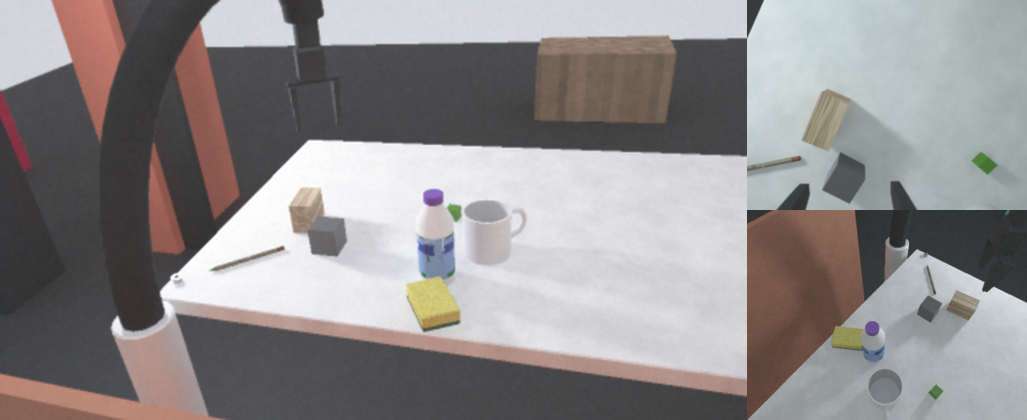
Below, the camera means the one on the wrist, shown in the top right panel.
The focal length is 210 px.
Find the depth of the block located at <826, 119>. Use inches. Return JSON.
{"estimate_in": 11.0}
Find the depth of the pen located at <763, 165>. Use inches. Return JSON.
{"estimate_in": 12.9}
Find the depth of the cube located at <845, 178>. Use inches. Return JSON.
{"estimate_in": 12.0}
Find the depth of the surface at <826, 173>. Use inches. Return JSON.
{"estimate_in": 13.9}
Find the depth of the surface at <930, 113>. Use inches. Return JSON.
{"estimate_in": 13.9}
